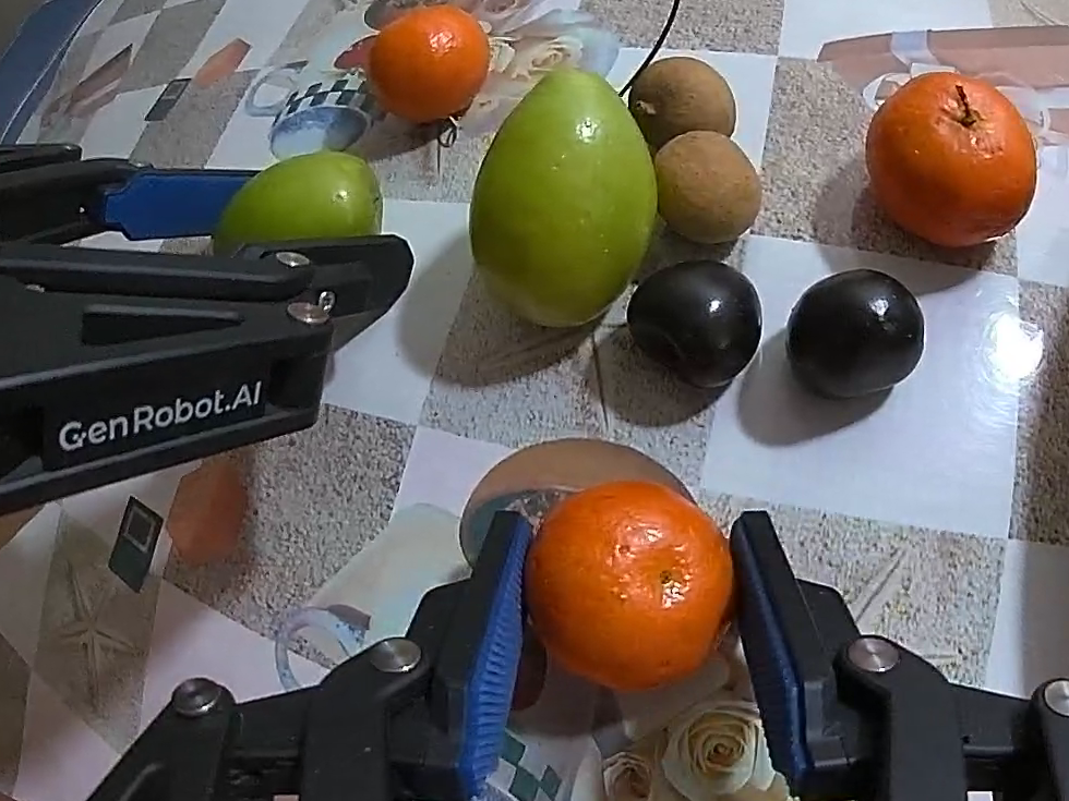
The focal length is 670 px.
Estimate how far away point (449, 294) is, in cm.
16.4
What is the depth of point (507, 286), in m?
0.133
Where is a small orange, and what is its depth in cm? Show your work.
Location: (628, 586)
Opposite edges: (532, 546), (726, 623)
Span in the image = sqrt((726 - 532)^2 + (623 - 546)^2) = 209 px
Actual span ≈ 3.4 cm
Distance = focal length * actual span / span in the image = 670 * 3.4 / 209 = 10.9 cm
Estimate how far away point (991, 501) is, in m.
0.122
